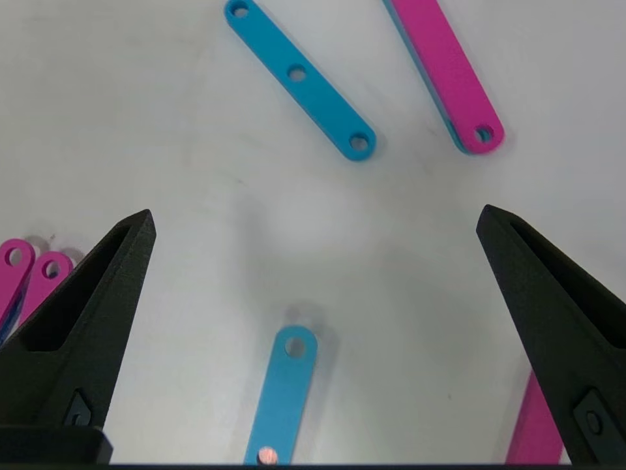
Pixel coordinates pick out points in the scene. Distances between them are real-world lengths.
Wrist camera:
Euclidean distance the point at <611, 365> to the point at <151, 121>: 0.222 metres
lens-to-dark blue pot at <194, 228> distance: No dark blue pot in view
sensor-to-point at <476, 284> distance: 0.208 metres
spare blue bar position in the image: <300, 79>
